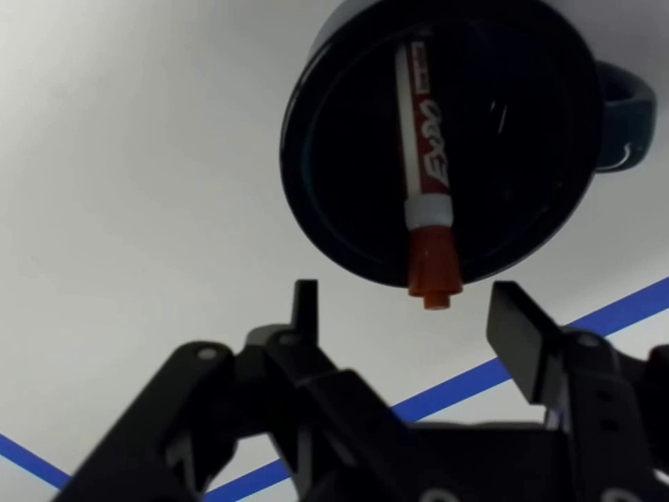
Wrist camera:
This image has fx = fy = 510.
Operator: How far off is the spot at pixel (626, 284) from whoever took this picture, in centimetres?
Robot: 30.8 cm
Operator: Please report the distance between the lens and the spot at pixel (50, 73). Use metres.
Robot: 0.236 m
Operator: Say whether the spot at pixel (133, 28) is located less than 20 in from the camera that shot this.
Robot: yep
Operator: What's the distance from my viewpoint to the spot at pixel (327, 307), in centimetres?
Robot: 31.7 cm
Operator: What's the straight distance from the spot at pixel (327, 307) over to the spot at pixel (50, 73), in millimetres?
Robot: 194 mm
